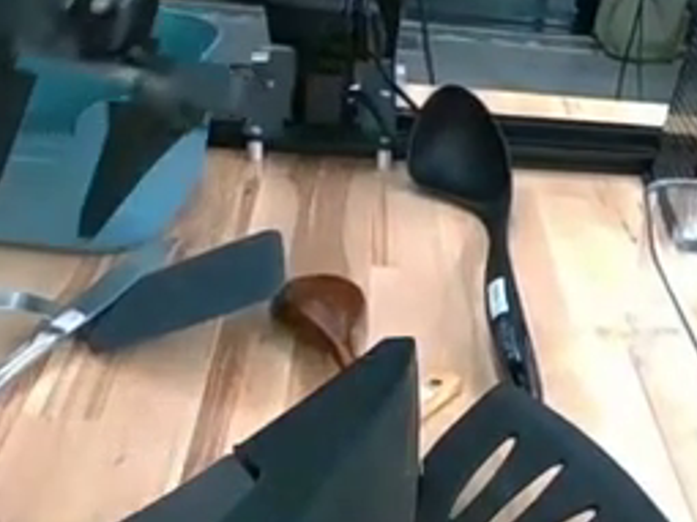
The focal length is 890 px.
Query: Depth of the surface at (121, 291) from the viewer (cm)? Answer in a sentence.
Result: The camera is 57 cm from the surface at (121, 291).
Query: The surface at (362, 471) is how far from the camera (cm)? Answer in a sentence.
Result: The surface at (362, 471) sits about 8 cm away.
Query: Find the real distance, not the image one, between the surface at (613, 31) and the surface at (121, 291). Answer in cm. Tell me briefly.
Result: Roughly 356 cm.
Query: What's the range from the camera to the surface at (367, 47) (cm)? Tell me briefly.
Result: Approximately 75 cm.
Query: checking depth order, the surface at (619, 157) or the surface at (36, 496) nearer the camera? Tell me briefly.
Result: The surface at (36, 496), it seems.
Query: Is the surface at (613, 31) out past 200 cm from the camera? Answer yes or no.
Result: Yes
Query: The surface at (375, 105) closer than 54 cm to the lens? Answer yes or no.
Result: No
